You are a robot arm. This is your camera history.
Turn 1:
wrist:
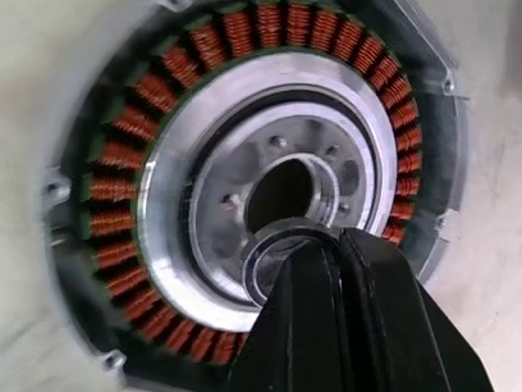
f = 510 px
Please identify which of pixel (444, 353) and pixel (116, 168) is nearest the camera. pixel (444, 353)
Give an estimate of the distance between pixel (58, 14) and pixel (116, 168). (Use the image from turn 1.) 0.028 metres
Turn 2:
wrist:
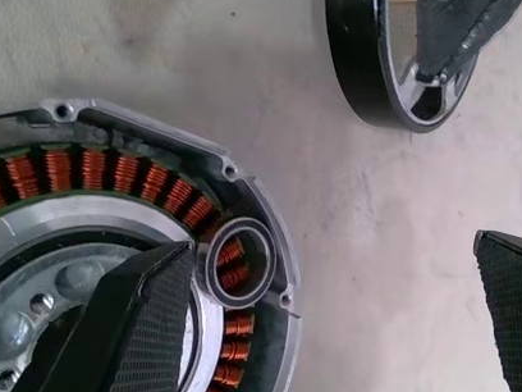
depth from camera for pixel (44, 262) 0.098 metres
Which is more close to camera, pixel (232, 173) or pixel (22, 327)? pixel (22, 327)
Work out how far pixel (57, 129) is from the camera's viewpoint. 0.104 metres
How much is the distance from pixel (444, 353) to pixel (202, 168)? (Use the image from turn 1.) 0.058 metres
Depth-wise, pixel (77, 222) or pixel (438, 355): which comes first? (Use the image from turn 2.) pixel (77, 222)
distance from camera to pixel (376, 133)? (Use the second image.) 0.176 metres
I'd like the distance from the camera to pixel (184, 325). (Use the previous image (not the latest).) 0.108 metres
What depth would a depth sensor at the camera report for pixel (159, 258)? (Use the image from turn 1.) 0.101 metres
